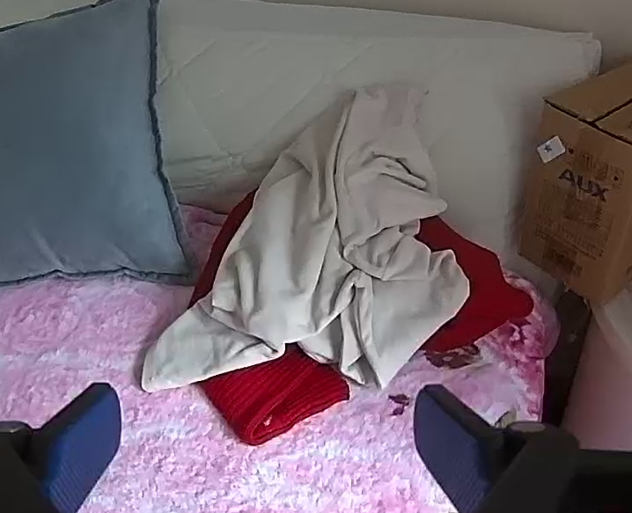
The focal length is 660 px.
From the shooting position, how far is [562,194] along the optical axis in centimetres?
71.6

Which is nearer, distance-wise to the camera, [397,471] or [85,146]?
[397,471]

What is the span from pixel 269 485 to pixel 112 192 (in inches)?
16.39

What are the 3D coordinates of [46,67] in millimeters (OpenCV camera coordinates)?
(-354, -250, 786)

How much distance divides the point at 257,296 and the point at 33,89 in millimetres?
417

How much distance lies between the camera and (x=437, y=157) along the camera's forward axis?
785mm

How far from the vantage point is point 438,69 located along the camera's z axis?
78.4 cm

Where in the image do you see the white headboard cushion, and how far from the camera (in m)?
[370, 71], 0.804 m

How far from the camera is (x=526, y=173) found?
774 mm

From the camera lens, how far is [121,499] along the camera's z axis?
0.573 meters

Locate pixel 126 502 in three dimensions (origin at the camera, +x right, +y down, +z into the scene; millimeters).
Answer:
(-176, 234, 569)

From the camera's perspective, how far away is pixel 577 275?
74.4 centimetres

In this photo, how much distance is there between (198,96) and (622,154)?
1.785ft

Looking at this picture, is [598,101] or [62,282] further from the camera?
[62,282]

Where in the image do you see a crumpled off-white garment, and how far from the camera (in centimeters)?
(334, 238), 69.8 centimeters

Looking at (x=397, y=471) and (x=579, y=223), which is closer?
(x=397, y=471)

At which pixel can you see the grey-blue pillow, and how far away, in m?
[35, 168], 0.778 m

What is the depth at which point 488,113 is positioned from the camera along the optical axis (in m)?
0.769

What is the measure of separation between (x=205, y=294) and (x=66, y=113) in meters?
0.298

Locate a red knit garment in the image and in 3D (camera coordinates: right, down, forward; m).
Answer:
(282,401), at (-0.034, 0.147, 0.654)

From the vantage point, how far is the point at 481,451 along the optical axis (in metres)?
0.105
